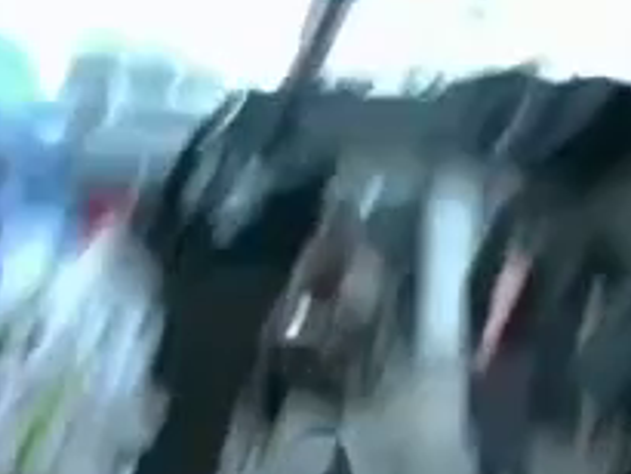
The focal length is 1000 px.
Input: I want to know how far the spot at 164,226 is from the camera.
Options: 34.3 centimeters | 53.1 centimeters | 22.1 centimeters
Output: 53.1 centimeters
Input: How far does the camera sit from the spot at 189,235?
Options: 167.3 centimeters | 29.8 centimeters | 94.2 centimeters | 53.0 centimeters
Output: 53.0 centimeters
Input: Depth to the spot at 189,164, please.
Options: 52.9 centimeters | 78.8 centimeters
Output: 52.9 centimeters
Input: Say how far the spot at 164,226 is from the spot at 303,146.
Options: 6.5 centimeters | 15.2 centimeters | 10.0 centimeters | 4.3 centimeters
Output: 10.0 centimeters
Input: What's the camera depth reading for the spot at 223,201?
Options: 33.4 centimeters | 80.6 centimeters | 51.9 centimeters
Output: 51.9 centimeters
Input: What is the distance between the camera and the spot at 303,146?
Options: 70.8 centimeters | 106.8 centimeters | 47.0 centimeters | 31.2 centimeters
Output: 47.0 centimeters
